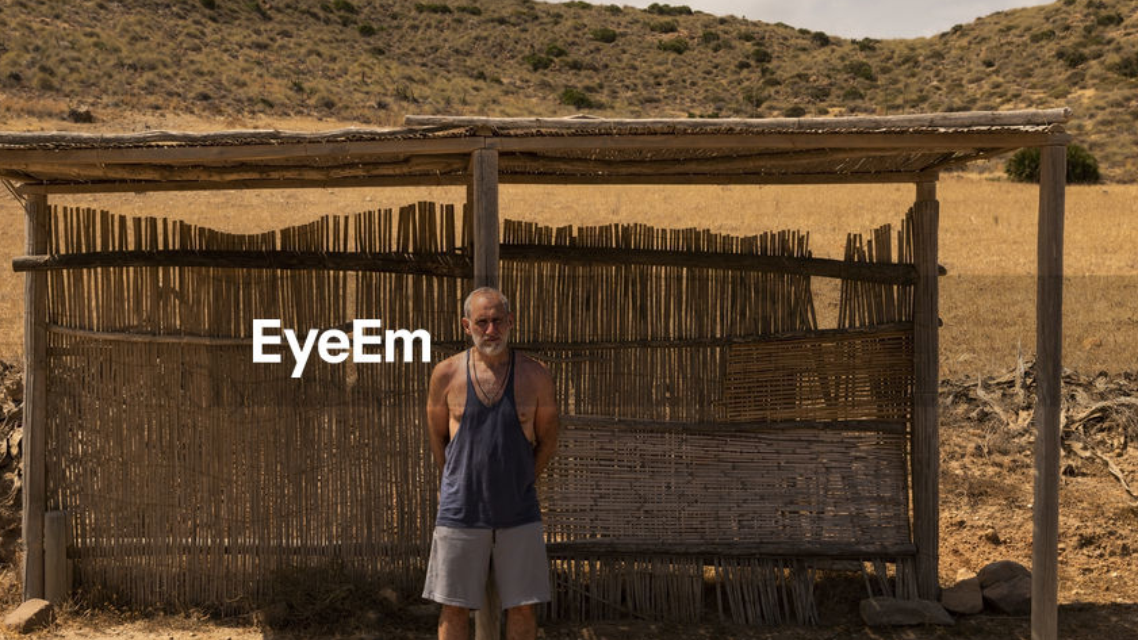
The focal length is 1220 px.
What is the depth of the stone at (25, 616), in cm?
606.2
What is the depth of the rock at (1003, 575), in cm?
631.2
